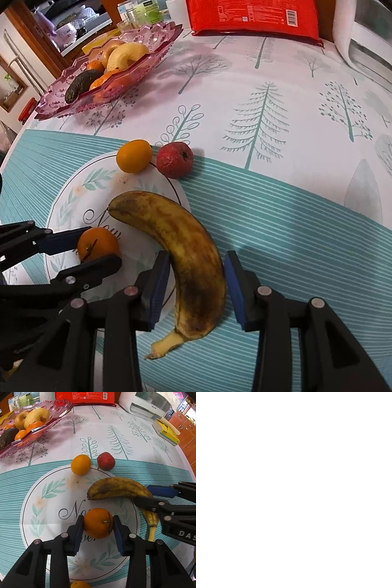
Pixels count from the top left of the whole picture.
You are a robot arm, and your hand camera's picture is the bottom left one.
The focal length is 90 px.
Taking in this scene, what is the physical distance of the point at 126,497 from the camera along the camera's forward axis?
0.508 feet

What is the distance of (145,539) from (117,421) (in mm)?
362

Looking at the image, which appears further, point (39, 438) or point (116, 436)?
point (116, 436)

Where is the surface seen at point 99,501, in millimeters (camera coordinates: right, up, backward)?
(3, -18, -147)

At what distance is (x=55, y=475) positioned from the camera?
0.149 metres

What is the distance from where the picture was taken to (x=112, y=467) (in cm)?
15.8

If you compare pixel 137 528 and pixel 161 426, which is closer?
pixel 137 528

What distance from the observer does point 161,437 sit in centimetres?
30.8

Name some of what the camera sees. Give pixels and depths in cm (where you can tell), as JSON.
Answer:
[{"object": "yellow box", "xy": [167, 432]}, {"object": "yellow-orange fruit", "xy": [81, 464], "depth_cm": 13.6}, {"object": "white appliance", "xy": [147, 403]}, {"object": "orange tangerine", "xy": [98, 523], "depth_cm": 9.8}, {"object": "red fruit", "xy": [105, 463], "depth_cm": 14.8}, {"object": "red packet", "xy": [84, 397]}]

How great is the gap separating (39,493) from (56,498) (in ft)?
0.108

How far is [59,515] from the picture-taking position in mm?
127

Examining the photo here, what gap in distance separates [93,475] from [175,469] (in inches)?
11.52

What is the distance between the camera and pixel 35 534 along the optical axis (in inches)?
4.22

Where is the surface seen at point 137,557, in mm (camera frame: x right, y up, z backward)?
(28, -46, -48)

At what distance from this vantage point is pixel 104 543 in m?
0.124

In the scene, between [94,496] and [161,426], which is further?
[161,426]

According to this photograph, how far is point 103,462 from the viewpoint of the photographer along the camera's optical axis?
148mm

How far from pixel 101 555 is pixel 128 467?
0.171 metres
